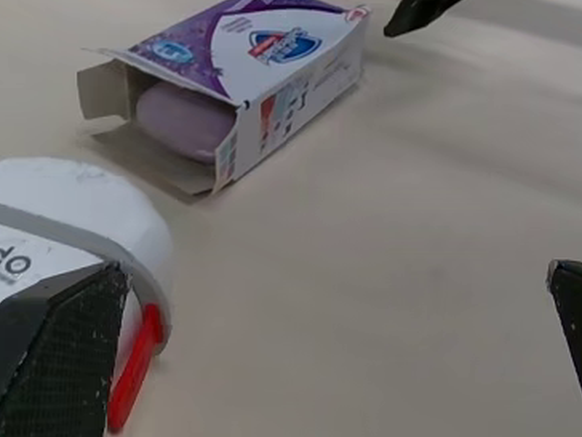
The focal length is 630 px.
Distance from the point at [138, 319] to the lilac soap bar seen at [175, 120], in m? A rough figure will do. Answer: 0.09 m.
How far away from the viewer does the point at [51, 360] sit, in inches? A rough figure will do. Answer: 3 in.
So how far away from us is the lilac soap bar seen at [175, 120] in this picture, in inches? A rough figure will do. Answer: 9 in.
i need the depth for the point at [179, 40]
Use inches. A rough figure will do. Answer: 10 in.
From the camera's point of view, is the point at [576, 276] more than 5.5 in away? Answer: No.
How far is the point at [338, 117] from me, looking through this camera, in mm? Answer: 292 mm.
